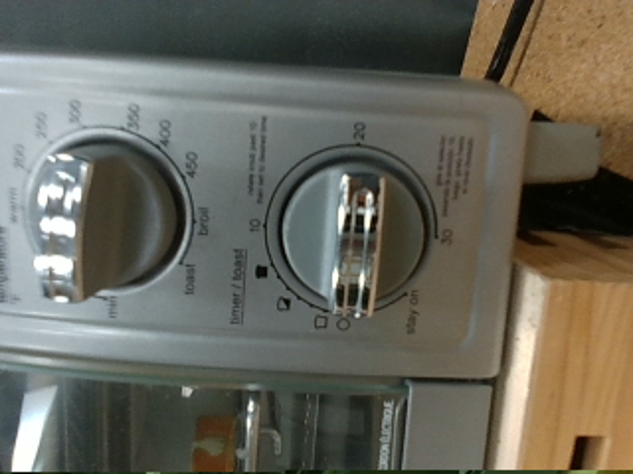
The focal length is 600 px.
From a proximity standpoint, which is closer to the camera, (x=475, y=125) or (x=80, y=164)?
(x=80, y=164)

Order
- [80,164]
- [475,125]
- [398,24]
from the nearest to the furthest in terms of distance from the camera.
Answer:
[80,164] < [475,125] < [398,24]

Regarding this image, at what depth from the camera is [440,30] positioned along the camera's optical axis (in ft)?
1.30

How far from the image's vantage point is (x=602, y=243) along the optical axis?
203 mm

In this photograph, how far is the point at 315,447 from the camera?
171 millimetres

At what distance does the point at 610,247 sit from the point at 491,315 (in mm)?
63

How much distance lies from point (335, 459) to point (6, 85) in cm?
13.0

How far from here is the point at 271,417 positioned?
16.9 cm

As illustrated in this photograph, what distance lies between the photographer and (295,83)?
14.6 cm

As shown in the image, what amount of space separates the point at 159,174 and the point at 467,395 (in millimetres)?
100

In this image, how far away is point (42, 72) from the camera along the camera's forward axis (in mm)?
147

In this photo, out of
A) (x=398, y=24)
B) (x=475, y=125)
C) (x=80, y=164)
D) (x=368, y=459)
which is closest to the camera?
(x=80, y=164)

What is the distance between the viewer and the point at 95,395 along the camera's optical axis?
174 mm

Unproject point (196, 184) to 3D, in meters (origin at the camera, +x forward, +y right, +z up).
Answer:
(0.149, -0.032, 0.013)

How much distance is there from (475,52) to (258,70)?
0.859 feet

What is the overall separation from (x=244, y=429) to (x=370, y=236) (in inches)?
3.13

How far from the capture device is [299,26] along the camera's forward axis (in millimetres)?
393

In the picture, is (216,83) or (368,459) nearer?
(216,83)

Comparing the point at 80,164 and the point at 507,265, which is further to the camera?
the point at 507,265

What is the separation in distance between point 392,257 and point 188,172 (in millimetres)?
54

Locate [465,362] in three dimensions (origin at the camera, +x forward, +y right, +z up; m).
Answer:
(0.161, 0.037, -0.034)

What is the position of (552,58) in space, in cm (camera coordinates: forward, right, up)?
(28.2, 10.5, 8.2)

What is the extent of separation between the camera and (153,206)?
0.14 metres
